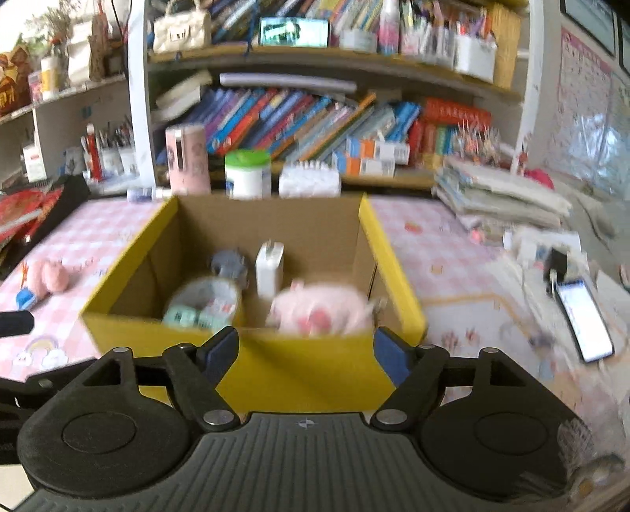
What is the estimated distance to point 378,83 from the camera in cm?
64.8

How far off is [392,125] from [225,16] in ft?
1.555

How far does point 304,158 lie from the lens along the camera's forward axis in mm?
680

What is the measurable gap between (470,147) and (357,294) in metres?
0.606

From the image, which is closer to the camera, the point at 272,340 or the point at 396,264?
the point at 272,340

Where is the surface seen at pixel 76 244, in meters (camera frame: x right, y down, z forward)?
(-0.437, -0.033, 0.444)

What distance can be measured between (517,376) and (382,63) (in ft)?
2.232

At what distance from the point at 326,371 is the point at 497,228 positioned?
50.2 centimetres

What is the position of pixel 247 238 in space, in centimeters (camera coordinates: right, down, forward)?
(-7.1, -2.9, 37.0)

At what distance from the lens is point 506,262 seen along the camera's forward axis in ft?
1.463

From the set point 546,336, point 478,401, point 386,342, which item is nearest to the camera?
point 478,401

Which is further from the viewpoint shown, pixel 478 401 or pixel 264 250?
pixel 264 250

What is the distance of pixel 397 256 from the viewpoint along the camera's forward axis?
456mm

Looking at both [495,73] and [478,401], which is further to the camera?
[495,73]

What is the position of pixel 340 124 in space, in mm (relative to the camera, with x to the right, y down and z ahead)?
(85, -321, 635)

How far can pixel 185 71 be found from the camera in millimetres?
558

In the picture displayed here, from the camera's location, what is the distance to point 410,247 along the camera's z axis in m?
0.479

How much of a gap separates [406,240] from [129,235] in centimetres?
50.2

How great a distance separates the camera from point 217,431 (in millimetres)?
51

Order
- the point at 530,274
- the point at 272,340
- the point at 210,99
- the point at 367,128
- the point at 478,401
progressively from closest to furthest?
1. the point at 478,401
2. the point at 272,340
3. the point at 530,274
4. the point at 210,99
5. the point at 367,128

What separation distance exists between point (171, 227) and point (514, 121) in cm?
84.3

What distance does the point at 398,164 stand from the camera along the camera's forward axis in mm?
701

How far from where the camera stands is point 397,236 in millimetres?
508
